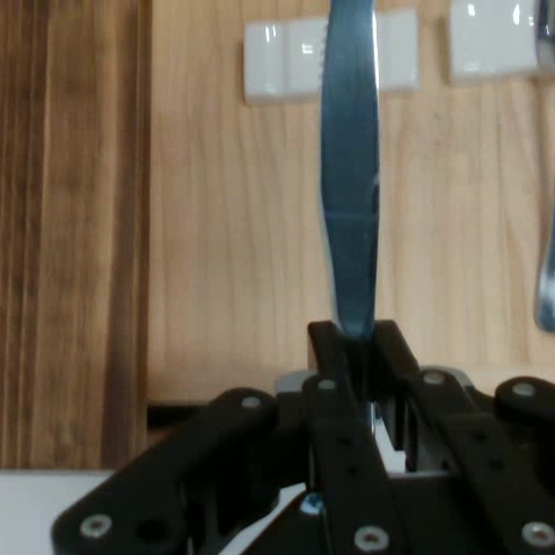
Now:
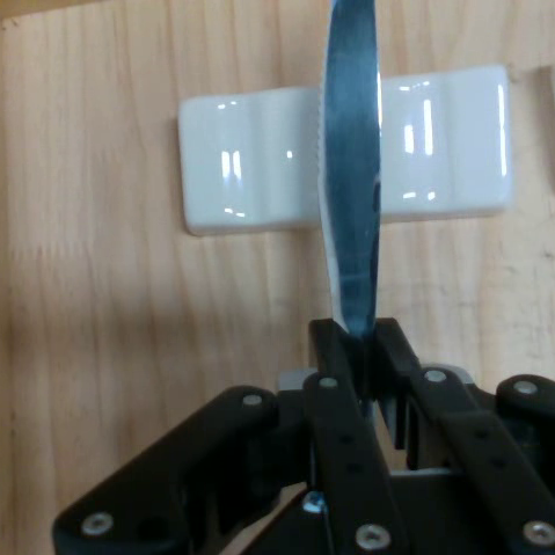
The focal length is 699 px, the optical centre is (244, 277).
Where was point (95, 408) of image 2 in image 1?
[184, 193]
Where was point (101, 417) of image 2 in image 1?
[187, 198]
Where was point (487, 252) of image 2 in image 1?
[404, 114]
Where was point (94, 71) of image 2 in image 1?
[196, 11]
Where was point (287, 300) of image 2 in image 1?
[295, 138]
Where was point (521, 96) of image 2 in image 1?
[430, 33]
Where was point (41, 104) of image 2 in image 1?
[164, 29]
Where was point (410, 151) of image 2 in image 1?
hidden
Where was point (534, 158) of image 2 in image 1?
[433, 65]
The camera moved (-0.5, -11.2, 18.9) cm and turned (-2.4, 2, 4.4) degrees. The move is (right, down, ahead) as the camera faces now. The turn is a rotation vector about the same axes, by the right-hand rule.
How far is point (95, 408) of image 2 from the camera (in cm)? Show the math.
Match in image 1: (184, 193)
Lens distortion: small
With the camera's turn undone = (184, 193) rotated by (2.4, -2, -4.4) degrees = (151, 169)
Disparity in y = 169 - 408 = -239 px
Pixels from centre = 169 - 277 = -108 px
Depth = (focal length · move down - pixels from centre · move ahead) / disparity = (699 · (-11.2) - (-108) · 18.9) / (-239) = (-7828.8 - (-2041.2)) / (-239) = -5787.6 / (-239) = 24.2 cm
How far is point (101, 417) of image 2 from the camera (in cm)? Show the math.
Match in image 1: (187, 198)
Lens distortion: small
With the camera's turn undone = (187, 198) rotated by (2.4, -2, -4.4) degrees = (155, 173)
Disparity in y = 173 - 417 = -244 px
Pixels from centre = 173 - 277 = -104 px
Depth = (focal length · move down - pixels from centre · move ahead) / disparity = (699 · (-11.2) - (-104) · 18.9) / (-244) = (-7828.8 - (-1965.6)) / (-244) = -5863.2 / (-244) = 24.0 cm
